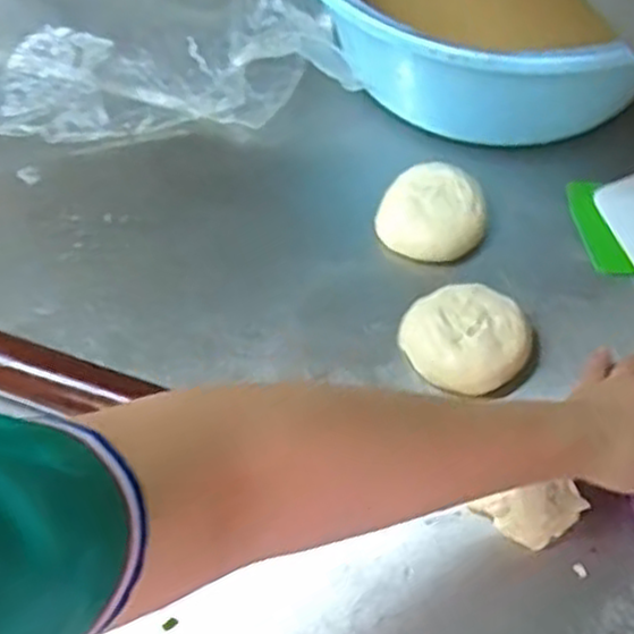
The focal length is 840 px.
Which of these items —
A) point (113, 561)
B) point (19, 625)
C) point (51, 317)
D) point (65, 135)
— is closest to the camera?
point (19, 625)

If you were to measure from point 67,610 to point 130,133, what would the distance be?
551 millimetres

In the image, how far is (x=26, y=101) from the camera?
0.749m

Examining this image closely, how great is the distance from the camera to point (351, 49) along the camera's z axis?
2.312 feet

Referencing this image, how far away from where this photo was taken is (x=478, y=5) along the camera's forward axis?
0.828 m

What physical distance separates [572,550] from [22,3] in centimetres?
67.6

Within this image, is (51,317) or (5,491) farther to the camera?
(51,317)

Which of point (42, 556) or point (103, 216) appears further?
point (103, 216)

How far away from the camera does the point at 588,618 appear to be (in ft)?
1.645

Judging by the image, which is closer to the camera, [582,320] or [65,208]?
[582,320]

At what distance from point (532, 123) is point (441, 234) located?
122mm

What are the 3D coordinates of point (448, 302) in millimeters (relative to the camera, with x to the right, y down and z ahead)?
(94, -10, 597)

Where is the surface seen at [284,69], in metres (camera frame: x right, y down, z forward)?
(-0.029, -0.217, 0.745)

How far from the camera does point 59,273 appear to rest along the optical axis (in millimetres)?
665

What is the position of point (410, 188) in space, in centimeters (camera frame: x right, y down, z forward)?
(7.1, -9.8, 64.3)

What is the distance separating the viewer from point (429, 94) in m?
0.673

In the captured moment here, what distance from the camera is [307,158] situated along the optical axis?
2.392 ft

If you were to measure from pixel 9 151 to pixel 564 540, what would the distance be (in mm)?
540

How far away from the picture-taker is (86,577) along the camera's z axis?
0.245 metres

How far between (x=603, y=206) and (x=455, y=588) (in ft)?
1.087

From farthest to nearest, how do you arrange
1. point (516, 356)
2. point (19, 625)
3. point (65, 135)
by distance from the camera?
point (65, 135)
point (516, 356)
point (19, 625)

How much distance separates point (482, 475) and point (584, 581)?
167 millimetres

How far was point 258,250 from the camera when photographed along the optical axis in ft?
2.233
